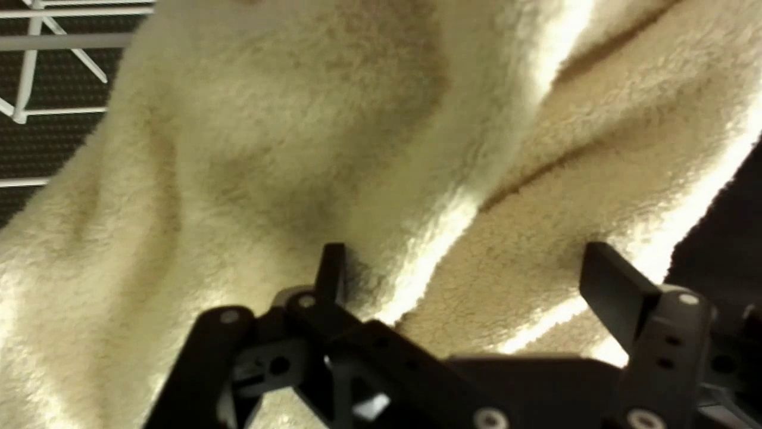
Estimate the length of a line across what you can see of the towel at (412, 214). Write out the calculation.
True span ≈ 24.8 cm
Endpoints: (16, 214), (703, 214)
Apparent span = 703 - 16 = 687 px
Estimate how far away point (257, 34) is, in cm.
12.3
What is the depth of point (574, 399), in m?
0.08
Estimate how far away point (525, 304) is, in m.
0.16
